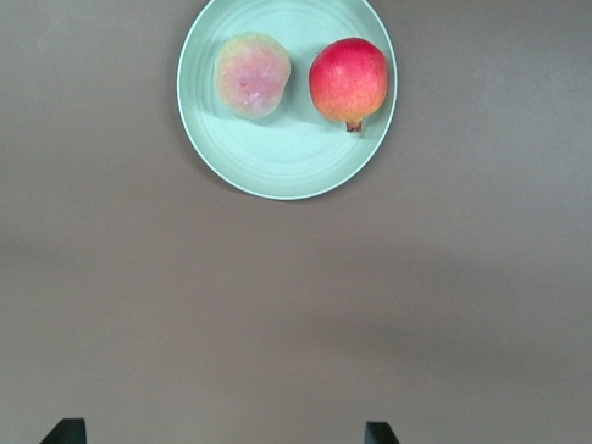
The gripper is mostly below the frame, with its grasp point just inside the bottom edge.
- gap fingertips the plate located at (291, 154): 39.9cm
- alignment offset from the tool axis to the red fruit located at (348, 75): 9.3cm to the right, 19.7cm up
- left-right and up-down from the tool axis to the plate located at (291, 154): 4.8cm to the right, 13.4cm up
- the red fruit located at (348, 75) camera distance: 42.9cm
